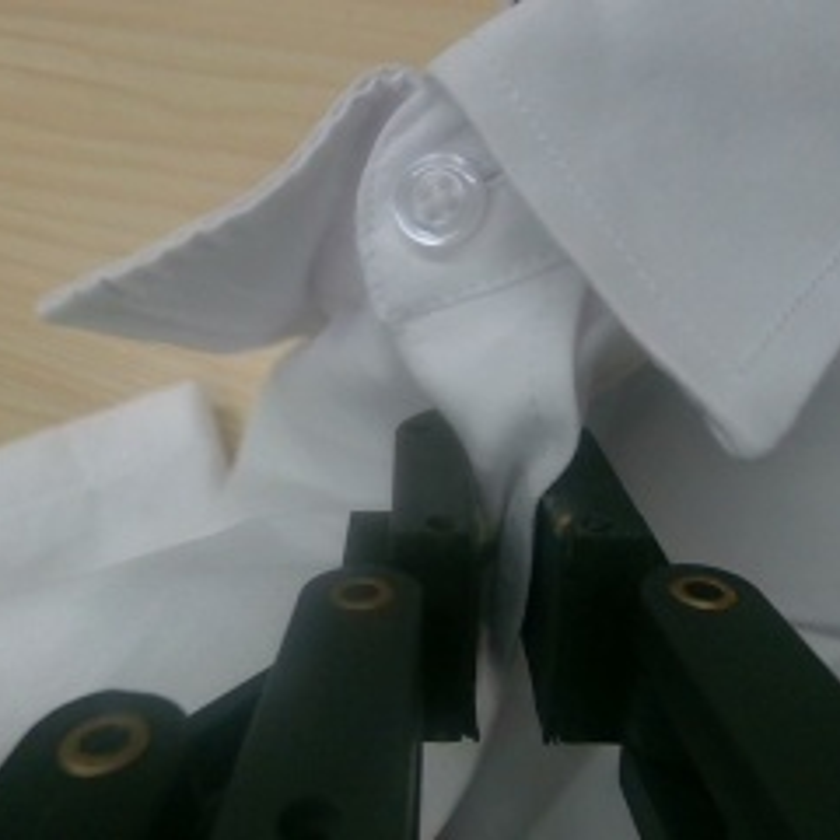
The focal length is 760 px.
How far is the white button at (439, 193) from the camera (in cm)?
9.2
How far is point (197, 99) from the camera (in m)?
0.210
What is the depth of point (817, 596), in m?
0.132
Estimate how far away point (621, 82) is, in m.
0.083
